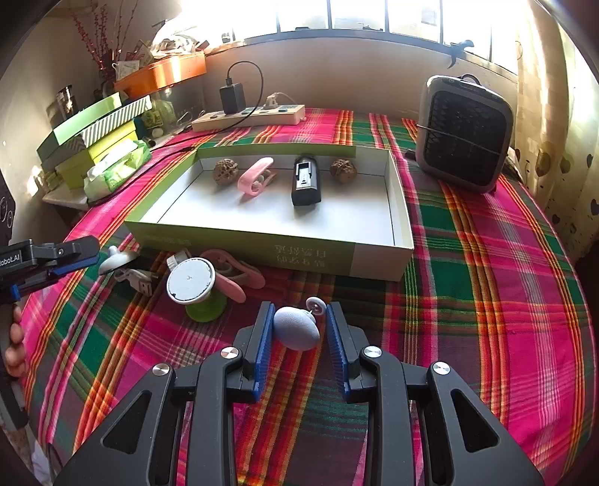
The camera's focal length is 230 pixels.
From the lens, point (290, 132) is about 0.36 m away.
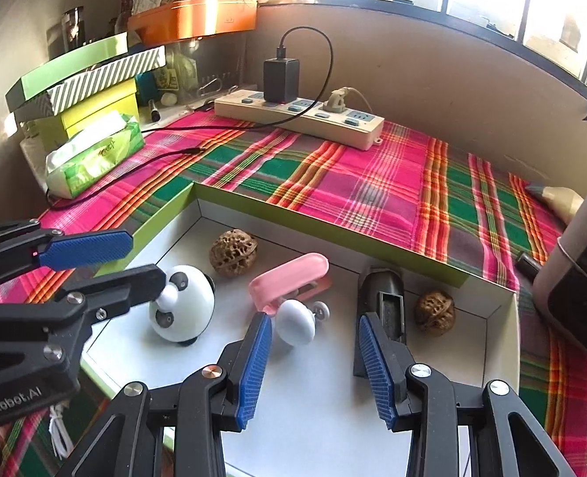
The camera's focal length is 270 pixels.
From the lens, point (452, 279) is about 0.14 m away.
